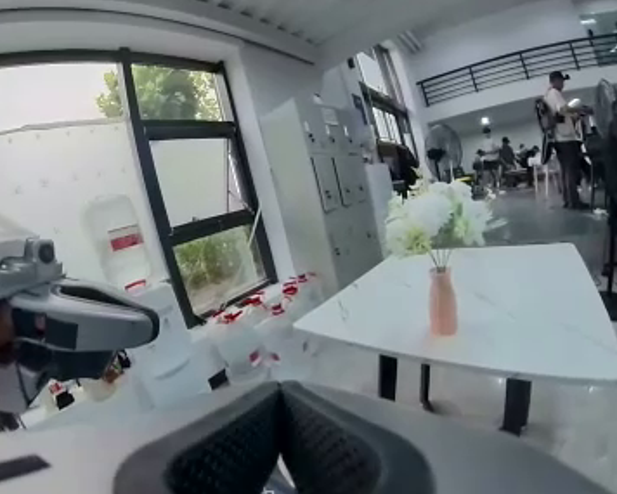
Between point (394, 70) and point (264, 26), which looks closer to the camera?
point (264, 26)

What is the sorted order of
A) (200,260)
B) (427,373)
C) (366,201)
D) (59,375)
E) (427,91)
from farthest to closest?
1. (427,91)
2. (366,201)
3. (200,260)
4. (427,373)
5. (59,375)

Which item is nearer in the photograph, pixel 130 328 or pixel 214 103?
pixel 130 328

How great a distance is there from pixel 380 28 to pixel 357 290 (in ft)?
9.49

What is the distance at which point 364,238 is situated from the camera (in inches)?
95.57

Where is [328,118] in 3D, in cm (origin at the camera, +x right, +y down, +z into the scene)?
(18.4, -109.5, 211.5)

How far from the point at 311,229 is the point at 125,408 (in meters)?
1.74

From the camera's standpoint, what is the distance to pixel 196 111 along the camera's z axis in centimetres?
200.5

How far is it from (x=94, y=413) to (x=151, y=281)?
2.641 ft

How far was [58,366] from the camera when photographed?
14.7 cm

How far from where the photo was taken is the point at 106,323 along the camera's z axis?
0.477 ft

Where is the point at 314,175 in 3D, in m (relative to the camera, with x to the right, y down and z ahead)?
(0.050, -0.529, 1.913)

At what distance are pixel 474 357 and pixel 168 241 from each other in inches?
72.04

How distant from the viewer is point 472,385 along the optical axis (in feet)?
3.80

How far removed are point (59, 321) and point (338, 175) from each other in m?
2.17

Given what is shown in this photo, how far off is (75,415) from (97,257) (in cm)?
85.5

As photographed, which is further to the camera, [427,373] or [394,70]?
[394,70]

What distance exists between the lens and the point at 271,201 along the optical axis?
7.378ft

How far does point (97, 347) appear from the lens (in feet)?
0.46

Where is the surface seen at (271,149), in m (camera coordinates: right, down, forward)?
(-0.300, -0.810, 2.082)

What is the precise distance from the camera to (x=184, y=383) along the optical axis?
1.16 m

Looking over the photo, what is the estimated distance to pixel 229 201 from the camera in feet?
7.33

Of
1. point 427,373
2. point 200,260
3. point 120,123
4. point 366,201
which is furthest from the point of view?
point 366,201
